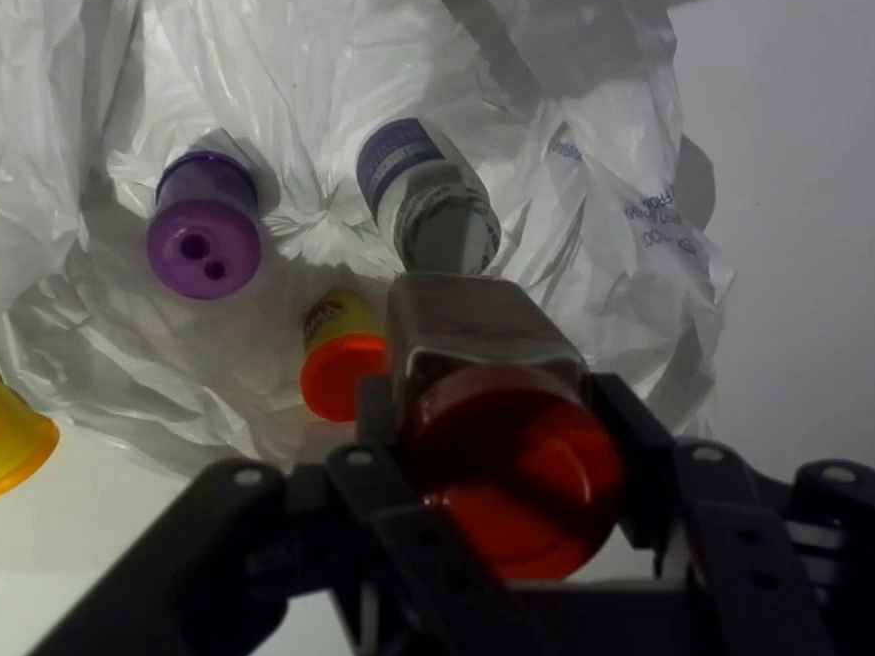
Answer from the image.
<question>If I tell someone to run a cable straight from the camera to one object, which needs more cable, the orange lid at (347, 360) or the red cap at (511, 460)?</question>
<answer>the orange lid</answer>
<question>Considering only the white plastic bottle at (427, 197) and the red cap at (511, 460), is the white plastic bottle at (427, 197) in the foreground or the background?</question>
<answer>the background</answer>
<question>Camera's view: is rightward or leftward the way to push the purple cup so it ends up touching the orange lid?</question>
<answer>rightward</answer>
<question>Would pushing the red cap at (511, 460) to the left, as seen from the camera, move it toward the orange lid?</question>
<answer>yes</answer>
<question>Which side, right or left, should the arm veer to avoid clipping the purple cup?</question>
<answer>right</answer>
